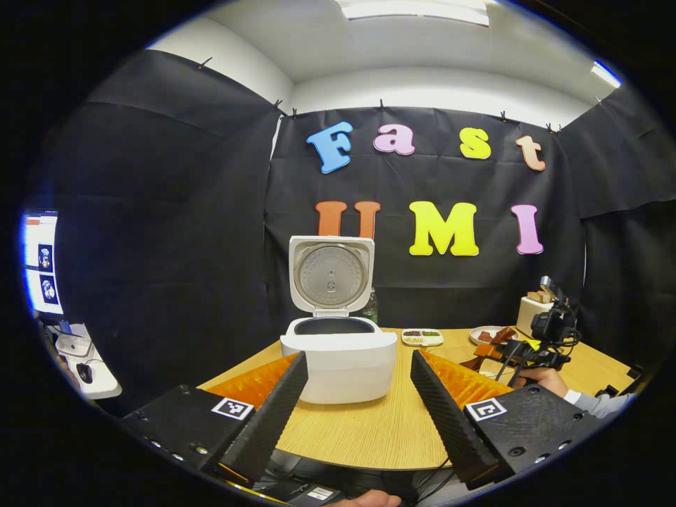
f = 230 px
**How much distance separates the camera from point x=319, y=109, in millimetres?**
1137

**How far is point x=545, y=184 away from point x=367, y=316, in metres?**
1.152

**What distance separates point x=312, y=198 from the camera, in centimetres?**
110.9

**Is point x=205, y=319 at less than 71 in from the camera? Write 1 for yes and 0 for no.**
1

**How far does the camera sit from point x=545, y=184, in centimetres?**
71.9

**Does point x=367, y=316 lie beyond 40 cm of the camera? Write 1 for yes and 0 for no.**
1

